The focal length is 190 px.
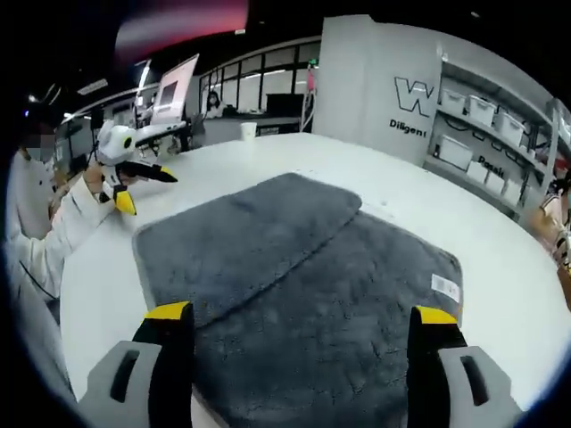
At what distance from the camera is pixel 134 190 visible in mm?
347

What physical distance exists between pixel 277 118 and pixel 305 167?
2.23 m

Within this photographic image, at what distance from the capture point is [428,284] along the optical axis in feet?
0.61

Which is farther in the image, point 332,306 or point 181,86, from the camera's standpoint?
point 181,86

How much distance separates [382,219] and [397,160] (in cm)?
61.2

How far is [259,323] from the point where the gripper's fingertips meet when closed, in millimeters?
59

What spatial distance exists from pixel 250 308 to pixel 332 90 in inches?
114.02

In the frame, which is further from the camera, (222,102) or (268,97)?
(268,97)

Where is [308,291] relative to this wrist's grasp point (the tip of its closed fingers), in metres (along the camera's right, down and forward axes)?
(0.002, 0.014, 0.054)

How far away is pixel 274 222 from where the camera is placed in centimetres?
27.4

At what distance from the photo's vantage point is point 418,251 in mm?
236

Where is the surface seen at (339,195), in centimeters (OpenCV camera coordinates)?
(7.6, -4.6, 32.0)

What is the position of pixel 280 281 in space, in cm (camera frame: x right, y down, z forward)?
(-1.6, 6.2, 19.0)

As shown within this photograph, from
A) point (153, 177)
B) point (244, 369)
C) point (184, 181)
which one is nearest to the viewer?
point (244, 369)

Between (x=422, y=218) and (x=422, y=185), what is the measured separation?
0.26 metres

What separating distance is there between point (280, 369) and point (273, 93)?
15.102ft

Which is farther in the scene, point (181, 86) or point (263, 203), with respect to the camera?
point (181, 86)

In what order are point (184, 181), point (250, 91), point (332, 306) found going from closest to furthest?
point (332, 306), point (184, 181), point (250, 91)

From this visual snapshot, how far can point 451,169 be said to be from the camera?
4.547ft

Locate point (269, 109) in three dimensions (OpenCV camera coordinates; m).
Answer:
(-0.539, -2.376, 3.438)

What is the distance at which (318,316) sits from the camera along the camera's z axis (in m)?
0.16

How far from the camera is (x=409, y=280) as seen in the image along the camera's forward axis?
19.4 centimetres

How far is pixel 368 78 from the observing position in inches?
73.28

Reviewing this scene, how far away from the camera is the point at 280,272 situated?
0.20 m

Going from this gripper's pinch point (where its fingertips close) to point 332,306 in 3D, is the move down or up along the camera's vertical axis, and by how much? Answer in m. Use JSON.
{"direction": "down", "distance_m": 0.026}

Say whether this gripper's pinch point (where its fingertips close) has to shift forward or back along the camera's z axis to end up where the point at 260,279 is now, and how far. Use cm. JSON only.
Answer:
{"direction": "forward", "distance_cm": 6.2}

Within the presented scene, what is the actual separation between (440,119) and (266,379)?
2.69m
